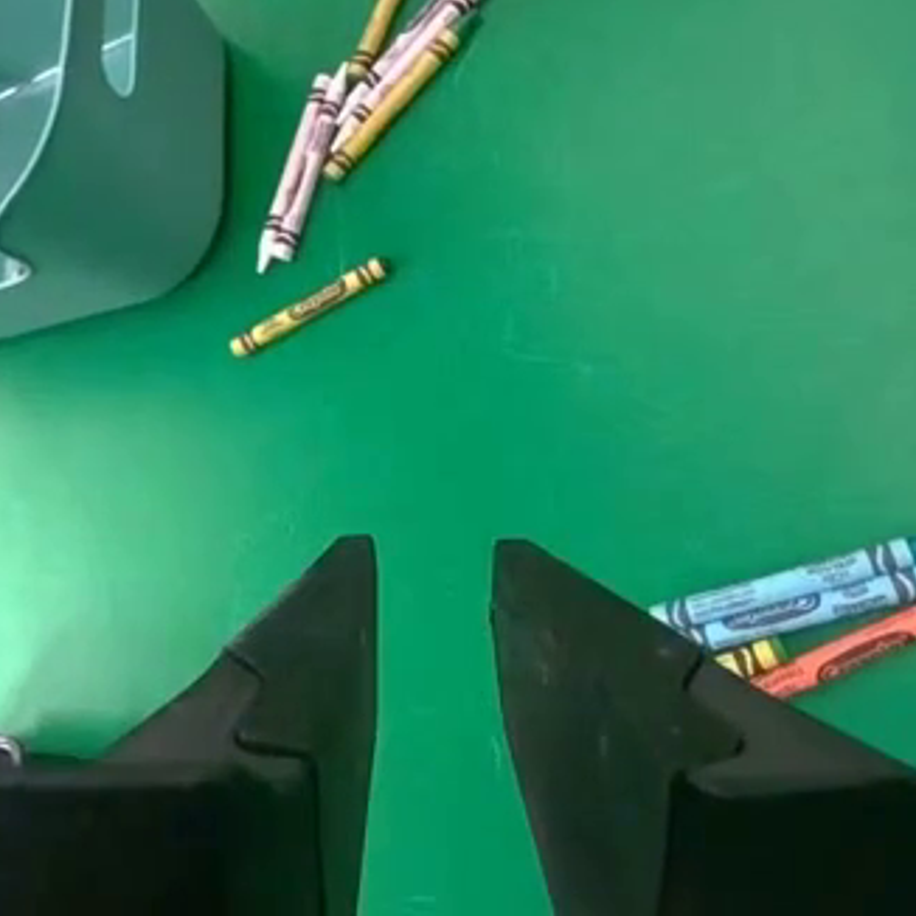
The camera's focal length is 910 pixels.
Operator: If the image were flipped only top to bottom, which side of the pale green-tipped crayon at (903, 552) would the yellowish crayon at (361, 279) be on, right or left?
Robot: left
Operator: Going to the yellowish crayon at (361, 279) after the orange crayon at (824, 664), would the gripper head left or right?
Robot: left
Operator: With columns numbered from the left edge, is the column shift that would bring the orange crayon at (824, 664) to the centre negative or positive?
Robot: negative
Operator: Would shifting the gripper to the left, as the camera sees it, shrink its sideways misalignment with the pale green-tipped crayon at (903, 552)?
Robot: no
